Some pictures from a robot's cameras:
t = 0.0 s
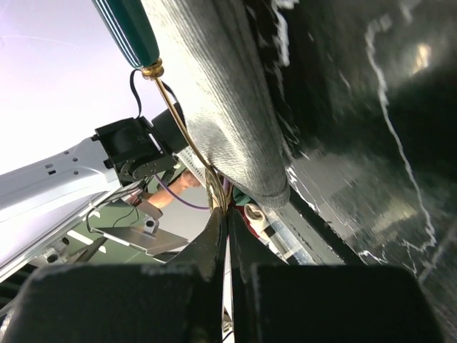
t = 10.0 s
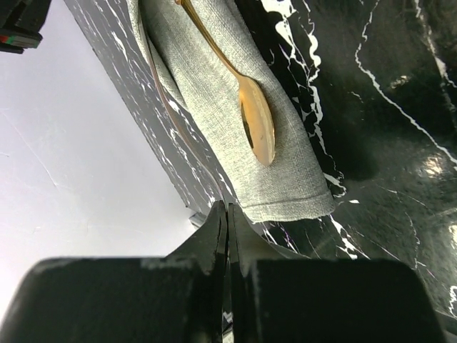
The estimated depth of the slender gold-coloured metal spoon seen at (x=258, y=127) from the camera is 0.132m.
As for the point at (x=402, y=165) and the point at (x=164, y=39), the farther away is the point at (x=164, y=39).
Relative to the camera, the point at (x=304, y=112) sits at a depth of 0.144m.
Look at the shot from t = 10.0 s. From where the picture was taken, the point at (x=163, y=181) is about 0.687m away.
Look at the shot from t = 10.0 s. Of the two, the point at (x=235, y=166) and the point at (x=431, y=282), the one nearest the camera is the point at (x=431, y=282).
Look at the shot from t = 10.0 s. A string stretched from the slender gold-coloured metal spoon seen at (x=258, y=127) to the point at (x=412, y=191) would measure 0.071m.
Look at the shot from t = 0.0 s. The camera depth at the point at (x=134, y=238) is 0.819m.
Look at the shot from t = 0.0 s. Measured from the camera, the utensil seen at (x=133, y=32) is 0.090m away.
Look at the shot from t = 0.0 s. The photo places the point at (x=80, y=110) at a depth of 0.641m.
